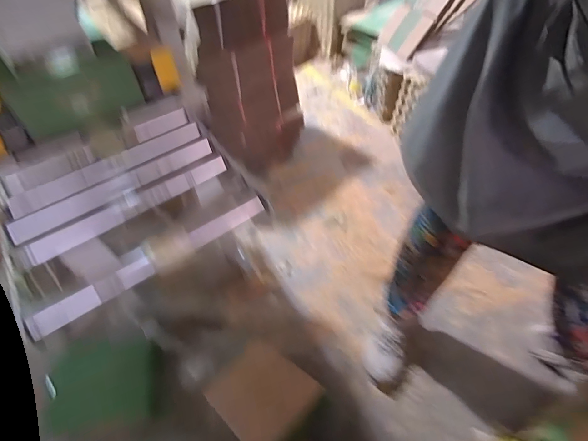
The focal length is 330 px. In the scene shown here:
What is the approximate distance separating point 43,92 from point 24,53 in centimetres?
5.7

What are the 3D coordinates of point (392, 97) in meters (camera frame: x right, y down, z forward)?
(0.458, -0.576, 1.535)

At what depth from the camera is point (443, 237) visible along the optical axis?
612 millimetres

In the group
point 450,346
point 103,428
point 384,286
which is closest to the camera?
point 103,428

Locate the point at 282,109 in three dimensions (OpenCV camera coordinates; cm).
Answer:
(-5.3, -49.9, 148.3)

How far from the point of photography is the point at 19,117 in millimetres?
530

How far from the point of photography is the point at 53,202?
0.50m

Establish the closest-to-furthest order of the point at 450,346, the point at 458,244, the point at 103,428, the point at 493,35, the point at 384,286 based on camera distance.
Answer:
the point at 493,35, the point at 458,244, the point at 103,428, the point at 450,346, the point at 384,286

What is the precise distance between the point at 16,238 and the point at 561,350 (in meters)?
1.16

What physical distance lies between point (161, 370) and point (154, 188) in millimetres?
654

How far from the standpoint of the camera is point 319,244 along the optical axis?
1185mm

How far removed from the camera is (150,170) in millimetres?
516

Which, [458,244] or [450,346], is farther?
[450,346]

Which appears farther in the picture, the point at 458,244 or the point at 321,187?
the point at 321,187

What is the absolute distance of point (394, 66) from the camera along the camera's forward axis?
4.836ft

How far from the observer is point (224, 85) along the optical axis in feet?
4.42

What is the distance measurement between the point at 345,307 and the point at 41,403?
84.0 centimetres

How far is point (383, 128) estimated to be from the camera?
5.277ft

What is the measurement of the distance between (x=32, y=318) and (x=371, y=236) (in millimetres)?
1006

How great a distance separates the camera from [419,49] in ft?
4.71

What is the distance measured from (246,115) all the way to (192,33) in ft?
2.26

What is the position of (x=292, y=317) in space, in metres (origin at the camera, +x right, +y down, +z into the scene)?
(-0.004, 0.301, 1.026)

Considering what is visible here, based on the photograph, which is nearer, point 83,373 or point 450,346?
point 83,373
